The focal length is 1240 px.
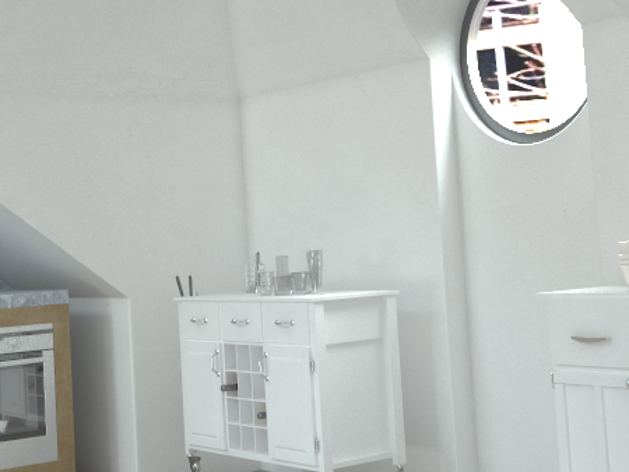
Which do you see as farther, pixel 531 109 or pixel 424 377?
pixel 531 109

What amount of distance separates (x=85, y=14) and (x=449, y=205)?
1797 millimetres

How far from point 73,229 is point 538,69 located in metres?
37.2

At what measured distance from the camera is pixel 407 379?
17.9 ft

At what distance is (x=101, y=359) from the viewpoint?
6089mm

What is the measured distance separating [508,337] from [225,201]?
174 cm

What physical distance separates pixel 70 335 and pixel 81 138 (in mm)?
1142

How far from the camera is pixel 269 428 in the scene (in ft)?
16.9

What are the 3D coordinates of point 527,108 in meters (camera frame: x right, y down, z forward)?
(7.13, -4.30, 41.68)

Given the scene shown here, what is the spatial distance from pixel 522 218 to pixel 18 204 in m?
2.21

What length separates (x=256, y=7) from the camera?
5578 mm

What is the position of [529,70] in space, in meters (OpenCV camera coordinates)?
(7.18, -5.56, 41.58)

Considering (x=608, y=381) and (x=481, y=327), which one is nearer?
(x=608, y=381)

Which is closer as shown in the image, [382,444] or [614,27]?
[614,27]

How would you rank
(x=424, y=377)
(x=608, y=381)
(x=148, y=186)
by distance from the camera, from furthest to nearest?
(x=148, y=186) → (x=424, y=377) → (x=608, y=381)

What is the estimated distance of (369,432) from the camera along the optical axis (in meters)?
5.11

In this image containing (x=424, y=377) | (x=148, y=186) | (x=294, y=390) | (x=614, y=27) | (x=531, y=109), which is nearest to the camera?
(x=614, y=27)

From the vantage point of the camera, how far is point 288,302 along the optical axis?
5023 millimetres

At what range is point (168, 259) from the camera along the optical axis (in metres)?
6.01

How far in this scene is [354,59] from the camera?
18.1 feet

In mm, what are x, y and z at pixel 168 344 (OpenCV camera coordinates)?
(-705, 519, 5995)

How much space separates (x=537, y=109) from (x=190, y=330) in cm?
3716

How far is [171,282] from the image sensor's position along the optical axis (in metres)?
6.01
